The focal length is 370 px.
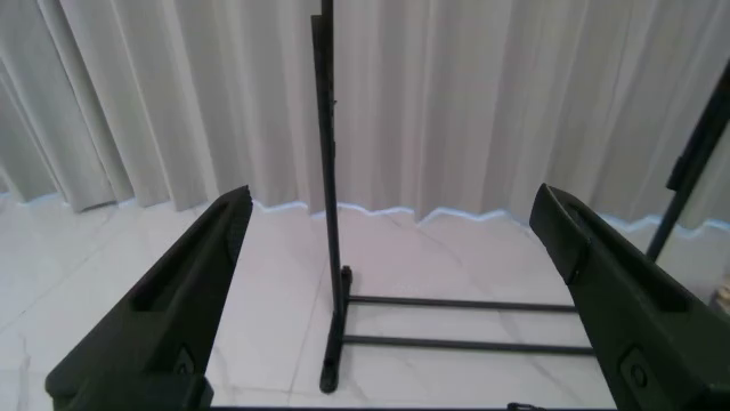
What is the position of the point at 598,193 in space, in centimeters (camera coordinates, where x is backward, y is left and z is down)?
(-138.0, -88.3, -5.5)

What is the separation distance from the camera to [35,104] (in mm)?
1279

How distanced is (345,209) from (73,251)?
0.949m

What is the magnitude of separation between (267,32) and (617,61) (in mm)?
1089

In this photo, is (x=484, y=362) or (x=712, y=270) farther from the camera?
(x=712, y=270)

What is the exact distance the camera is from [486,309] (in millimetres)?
1026

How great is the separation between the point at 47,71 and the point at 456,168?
146.1 centimetres

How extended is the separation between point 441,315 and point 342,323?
27.4 centimetres

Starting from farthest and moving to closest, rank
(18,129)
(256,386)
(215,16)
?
(18,129)
(215,16)
(256,386)

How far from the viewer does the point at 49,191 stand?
59.63 inches

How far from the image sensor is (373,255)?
1248 mm

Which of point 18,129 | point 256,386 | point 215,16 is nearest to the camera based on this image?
point 256,386

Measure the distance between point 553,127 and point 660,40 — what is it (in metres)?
0.365

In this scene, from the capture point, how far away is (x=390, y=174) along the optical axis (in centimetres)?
141.5

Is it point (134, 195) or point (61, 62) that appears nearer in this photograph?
point (61, 62)

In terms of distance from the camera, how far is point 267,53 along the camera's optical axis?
121.3cm

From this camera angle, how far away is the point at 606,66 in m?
1.136

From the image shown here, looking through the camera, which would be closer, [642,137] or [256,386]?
[256,386]

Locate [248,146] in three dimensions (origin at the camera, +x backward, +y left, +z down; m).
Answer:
(-1.401, 0.432, -0.232)

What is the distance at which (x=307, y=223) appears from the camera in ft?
4.628

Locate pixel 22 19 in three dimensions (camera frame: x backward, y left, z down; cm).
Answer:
(-116.4, 107.5, -59.6)

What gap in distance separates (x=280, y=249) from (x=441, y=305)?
22.40 inches

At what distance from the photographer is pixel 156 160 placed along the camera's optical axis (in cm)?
141.4
